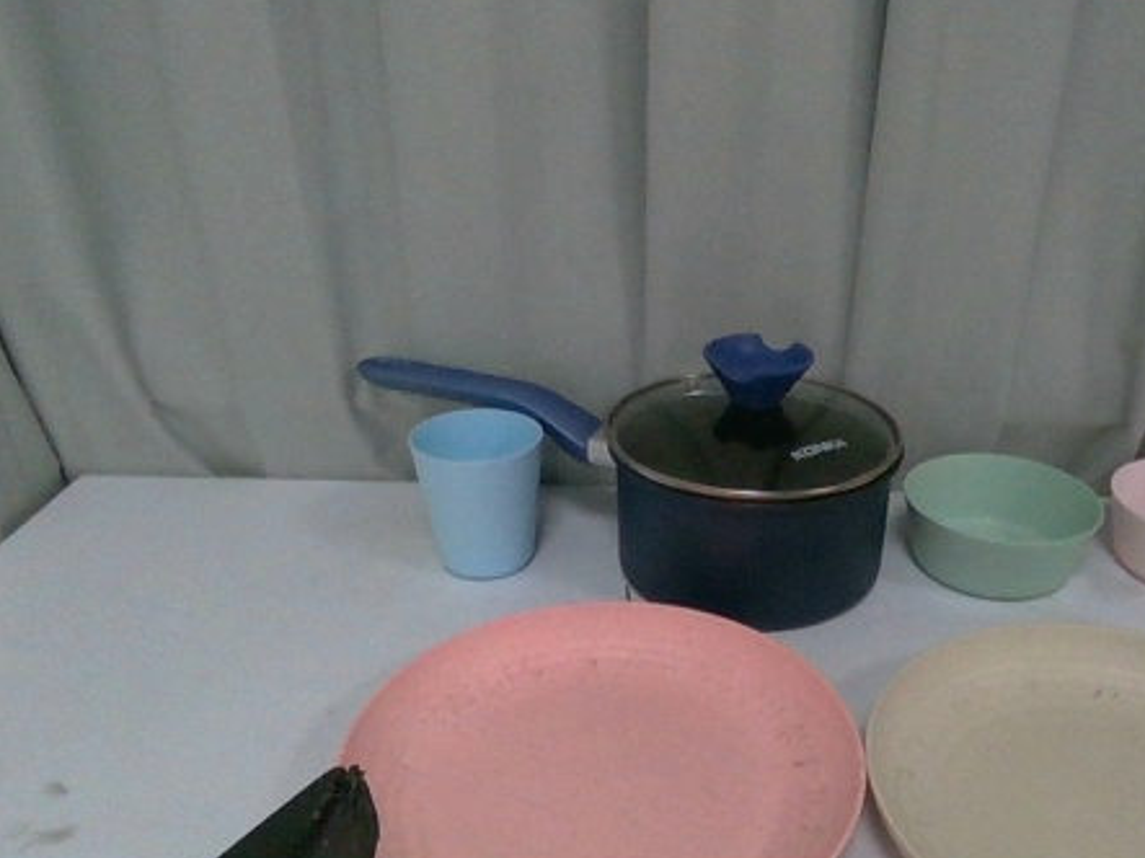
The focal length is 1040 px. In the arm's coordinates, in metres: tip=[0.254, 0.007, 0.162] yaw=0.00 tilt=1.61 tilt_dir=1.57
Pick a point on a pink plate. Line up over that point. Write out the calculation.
Pink plate: pixel (606, 781)
Spot straight below the gripper: below the image
Gap right in the image ≈ -0.033 m
Gap up in the image ≈ 0.283 m
Image right, in the arm's axes = (cos(yaw), sin(yaw)) = (cos(0.00), sin(0.00)) = (1.000, 0.000)
Image up, in the arm's axes = (-sin(yaw), cos(yaw)) = (0.000, 1.000)
Move = gap right * image right + gap up * image up = -0.033 * (1.000, 0.000) + 0.283 * (0.000, 1.000) = (-0.033, 0.283) m
New position = tip + move = (0.254, 0.007) + (-0.033, 0.283) = (0.221, 0.290) m
Length of the move = sqrt((-0.033)^2 + 0.283^2) = 0.285 m
Lined up before the move (within 0.02 m)? 0.285 >= 0.02, so no
